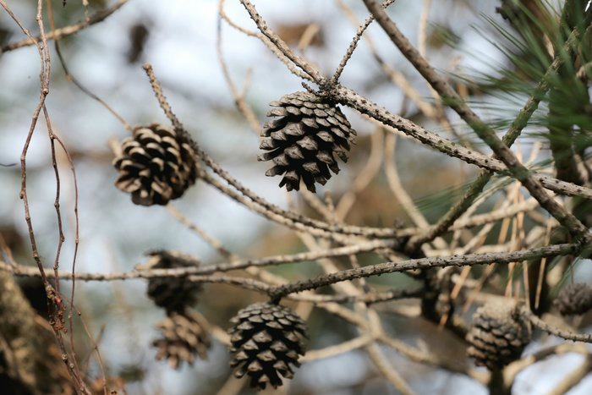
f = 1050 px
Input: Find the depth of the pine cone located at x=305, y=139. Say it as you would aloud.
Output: twenty-one inches
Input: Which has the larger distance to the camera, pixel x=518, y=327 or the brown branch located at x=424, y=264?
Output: pixel x=518, y=327
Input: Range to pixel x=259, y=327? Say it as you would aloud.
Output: twenty-four inches
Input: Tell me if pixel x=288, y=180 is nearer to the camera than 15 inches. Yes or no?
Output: no
